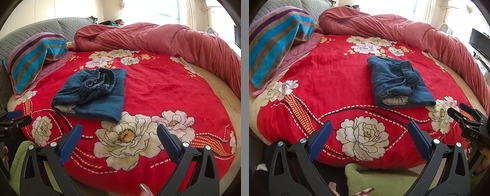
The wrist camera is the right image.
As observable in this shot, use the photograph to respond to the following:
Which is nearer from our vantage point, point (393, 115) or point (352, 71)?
point (393, 115)

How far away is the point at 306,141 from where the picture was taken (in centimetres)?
6.2

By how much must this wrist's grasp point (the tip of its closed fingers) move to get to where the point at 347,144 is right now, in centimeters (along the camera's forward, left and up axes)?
(1.6, 3.8, -5.2)

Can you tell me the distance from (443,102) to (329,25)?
2.893 feet

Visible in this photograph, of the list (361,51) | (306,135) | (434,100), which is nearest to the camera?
(306,135)

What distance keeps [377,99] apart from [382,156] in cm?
11.5

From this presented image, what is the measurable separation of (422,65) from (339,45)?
1.561ft

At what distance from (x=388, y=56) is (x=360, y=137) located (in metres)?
0.38

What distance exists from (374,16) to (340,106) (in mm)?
818

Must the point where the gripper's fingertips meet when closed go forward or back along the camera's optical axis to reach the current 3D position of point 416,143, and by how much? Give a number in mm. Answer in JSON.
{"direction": "back", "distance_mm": 49}

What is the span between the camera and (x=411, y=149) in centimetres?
15.5

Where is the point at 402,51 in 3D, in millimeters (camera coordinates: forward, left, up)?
(497, -201, 274)

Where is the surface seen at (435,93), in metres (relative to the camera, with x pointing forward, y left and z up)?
(0.278, -0.242, 0.012)

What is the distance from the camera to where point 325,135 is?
0.290 ft

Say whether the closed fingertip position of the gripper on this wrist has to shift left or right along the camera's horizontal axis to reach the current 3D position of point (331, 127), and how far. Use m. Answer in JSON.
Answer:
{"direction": "left", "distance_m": 0.047}

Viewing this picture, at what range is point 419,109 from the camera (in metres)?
0.22

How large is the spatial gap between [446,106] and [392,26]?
0.68m

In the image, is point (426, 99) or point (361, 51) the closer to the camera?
point (426, 99)

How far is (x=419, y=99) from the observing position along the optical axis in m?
0.21

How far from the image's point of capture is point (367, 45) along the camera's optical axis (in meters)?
0.48

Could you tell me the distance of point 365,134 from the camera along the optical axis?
16.4cm

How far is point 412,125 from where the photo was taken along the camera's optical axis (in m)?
0.10

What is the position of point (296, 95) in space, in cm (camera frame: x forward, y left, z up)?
(18.6, 18.6, 0.3)

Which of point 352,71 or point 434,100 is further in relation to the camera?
point 352,71

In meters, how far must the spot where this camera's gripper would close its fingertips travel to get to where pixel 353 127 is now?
0.05

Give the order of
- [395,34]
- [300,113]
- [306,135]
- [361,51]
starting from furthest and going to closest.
[395,34] → [361,51] → [300,113] → [306,135]

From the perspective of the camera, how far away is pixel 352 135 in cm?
15.8
